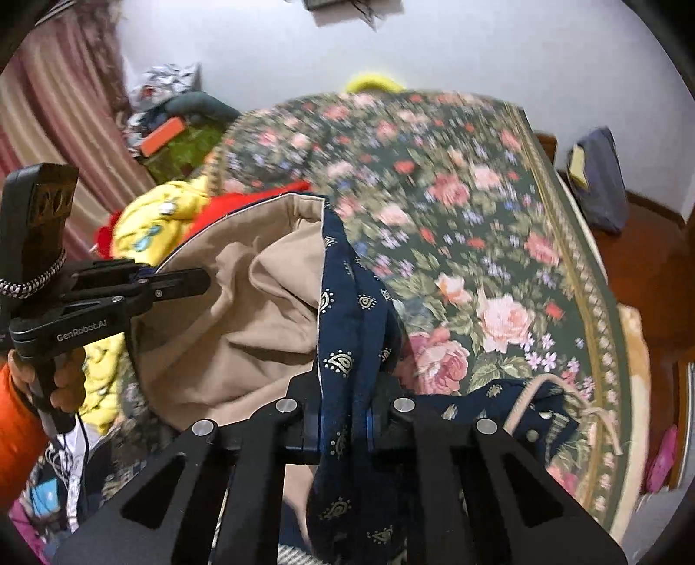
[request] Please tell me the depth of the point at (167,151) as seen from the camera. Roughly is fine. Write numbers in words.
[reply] One thousand one hundred twenty-six millimetres.
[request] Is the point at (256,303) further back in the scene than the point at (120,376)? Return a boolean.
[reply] False
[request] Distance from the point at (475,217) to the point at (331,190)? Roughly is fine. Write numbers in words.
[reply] Two hundred twenty-one millimetres.
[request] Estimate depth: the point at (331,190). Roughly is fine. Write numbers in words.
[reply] Four hundred two millimetres.
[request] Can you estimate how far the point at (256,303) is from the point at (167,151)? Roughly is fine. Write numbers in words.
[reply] One thousand five hundred eleven millimetres.
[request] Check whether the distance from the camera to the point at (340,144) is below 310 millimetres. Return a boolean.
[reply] False
